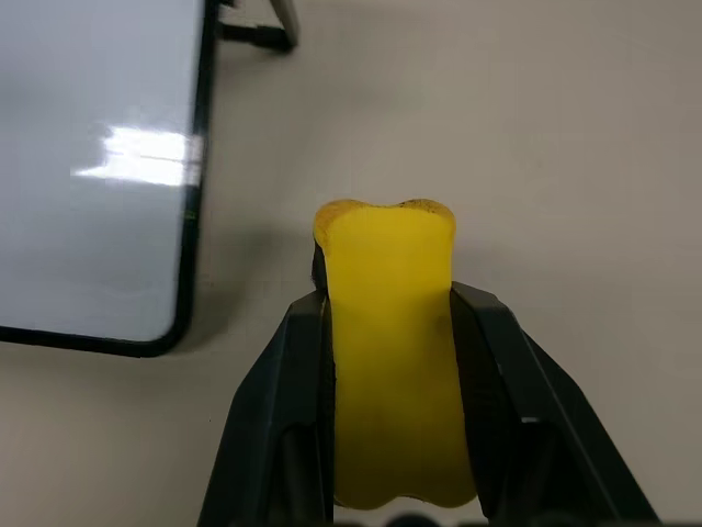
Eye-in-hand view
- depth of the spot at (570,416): 61 millimeters
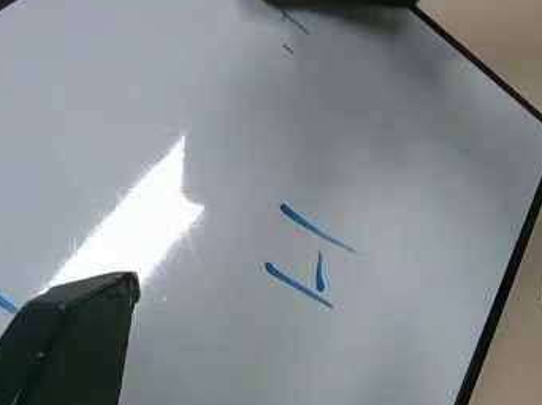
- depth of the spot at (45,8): 207 millimeters
